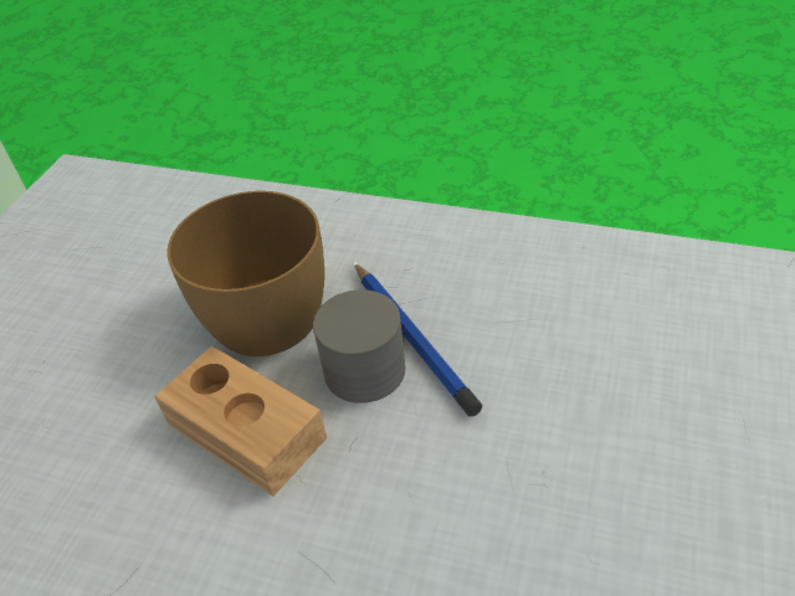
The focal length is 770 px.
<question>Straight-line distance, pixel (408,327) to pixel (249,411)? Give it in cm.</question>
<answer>9.9</answer>
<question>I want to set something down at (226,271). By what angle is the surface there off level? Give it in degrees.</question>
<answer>75</answer>
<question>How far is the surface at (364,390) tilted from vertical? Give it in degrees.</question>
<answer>0</answer>
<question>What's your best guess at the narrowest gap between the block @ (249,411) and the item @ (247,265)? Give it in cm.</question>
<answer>0.8</answer>
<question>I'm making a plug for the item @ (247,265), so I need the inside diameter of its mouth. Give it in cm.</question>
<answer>7.8</answer>
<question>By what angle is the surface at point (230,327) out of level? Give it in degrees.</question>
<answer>83</answer>
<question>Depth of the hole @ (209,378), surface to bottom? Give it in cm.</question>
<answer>1.6</answer>
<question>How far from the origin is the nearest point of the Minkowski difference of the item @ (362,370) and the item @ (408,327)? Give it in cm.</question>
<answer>0.6</answer>
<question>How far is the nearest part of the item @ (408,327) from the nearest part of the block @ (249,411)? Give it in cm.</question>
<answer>6.5</answer>
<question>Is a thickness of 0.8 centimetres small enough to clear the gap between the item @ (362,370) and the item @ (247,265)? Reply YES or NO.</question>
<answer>YES</answer>
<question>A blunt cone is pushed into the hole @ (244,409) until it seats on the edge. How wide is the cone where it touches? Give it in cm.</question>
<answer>2.0</answer>
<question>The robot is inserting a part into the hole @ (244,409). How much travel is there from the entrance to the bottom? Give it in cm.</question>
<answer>0.7</answer>
